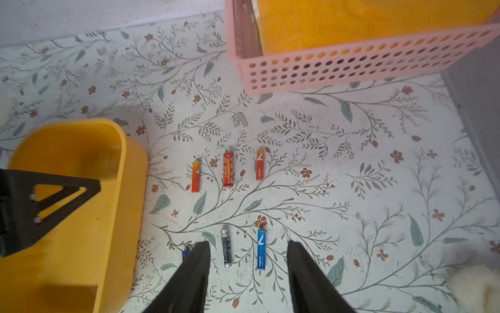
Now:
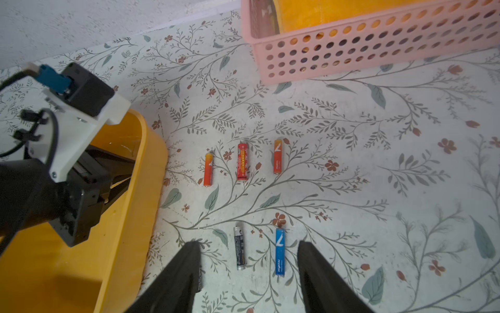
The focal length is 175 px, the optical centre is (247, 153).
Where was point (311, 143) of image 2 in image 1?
[289, 152]
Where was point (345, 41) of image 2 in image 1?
[320, 63]
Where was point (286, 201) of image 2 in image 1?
[267, 204]
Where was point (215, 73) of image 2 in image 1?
[200, 80]
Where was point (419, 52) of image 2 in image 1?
[380, 74]
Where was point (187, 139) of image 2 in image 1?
[173, 146]
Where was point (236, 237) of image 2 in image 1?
[223, 238]
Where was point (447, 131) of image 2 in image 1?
[398, 144]
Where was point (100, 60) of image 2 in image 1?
[72, 56]
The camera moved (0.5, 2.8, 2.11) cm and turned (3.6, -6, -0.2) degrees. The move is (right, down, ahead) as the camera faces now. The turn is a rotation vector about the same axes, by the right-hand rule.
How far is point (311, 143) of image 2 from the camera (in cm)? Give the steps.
In image 1: (289, 152)
Lens distortion: small
With the camera's turn undone = (289, 152) rotated by (-3.6, 6, 0.2) degrees = (309, 163)
Shift in y = 163 - 143 = 20 px
Pixels from centre = 163 - 153 = 10 px
Depth = (focal length * move down - pixels from centre * move ahead) / shift = (175 * 2.8 - 10 * 2.11) / 20 = (490 - 21.1) / 20 = 468.9 / 20 = 23.4 cm
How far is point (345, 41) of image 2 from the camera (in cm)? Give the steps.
In image 1: (320, 63)
Lens distortion: small, but non-square pixels can throw off triangulation
Estimated depth: about 21.4 cm
